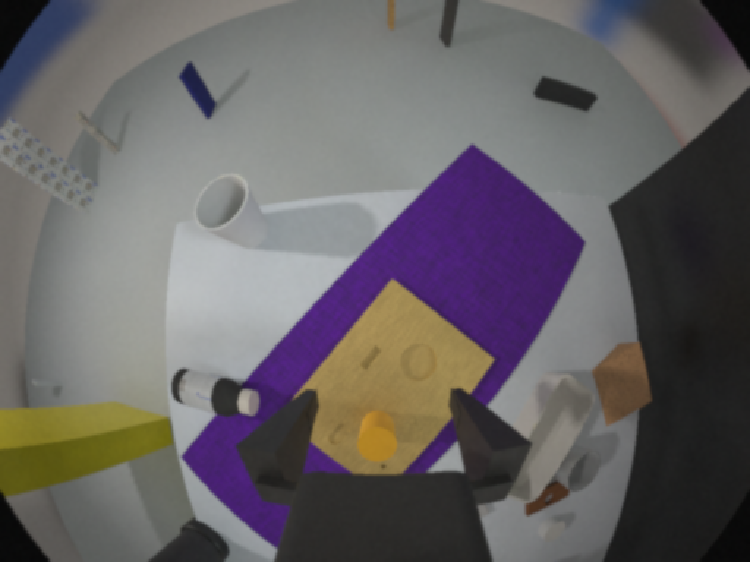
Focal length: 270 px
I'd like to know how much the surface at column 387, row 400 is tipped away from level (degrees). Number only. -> 0
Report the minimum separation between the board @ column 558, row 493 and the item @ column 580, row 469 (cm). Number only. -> 0.9
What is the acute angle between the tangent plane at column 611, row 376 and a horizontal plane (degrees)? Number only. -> 31
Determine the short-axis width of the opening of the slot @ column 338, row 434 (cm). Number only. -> 1.5
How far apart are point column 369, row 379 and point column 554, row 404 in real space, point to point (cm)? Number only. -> 25.4
